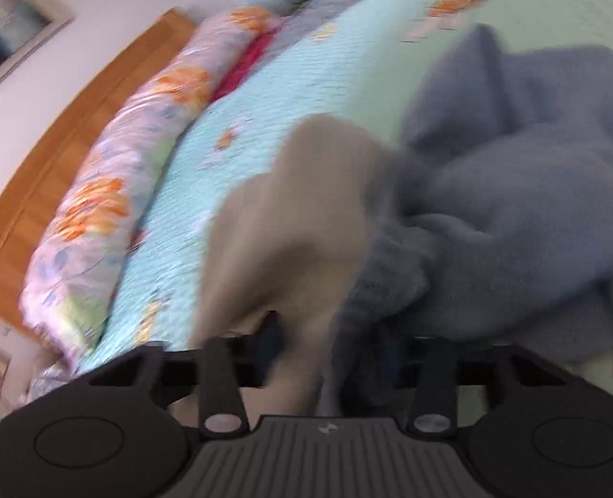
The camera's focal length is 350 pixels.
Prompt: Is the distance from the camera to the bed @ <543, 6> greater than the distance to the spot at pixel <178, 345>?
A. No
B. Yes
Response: A

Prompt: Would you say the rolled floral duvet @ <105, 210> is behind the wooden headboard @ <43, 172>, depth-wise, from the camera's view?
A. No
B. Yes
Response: A

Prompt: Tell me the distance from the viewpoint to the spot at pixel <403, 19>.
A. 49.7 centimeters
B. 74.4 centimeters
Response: A

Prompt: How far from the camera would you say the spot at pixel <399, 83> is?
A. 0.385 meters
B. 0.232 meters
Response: A

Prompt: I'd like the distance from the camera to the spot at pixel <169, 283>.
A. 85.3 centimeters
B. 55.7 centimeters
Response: B

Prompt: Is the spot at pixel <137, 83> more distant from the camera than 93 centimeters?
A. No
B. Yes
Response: B

